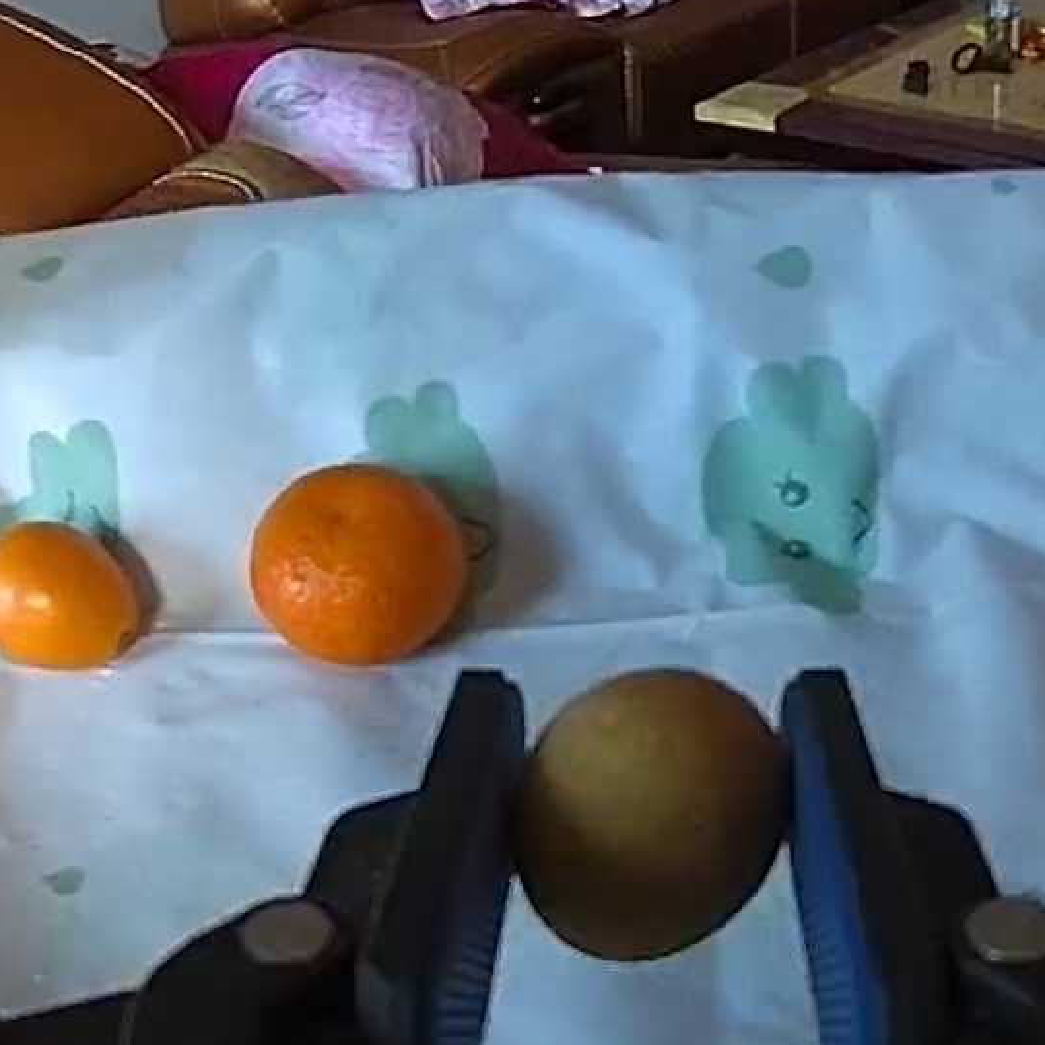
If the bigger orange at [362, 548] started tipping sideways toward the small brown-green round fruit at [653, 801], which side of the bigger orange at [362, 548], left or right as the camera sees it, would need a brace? right
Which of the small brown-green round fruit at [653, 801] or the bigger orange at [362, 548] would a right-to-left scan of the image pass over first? the small brown-green round fruit
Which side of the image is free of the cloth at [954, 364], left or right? left
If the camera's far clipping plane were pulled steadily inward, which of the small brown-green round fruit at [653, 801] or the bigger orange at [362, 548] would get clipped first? the bigger orange
